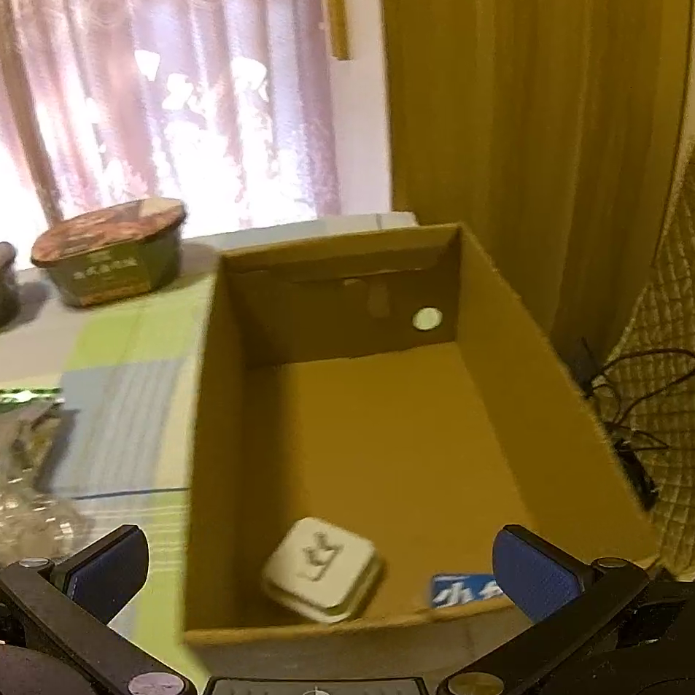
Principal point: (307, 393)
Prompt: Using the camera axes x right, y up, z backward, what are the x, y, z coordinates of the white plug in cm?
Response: 0.5, -10.4, -32.7

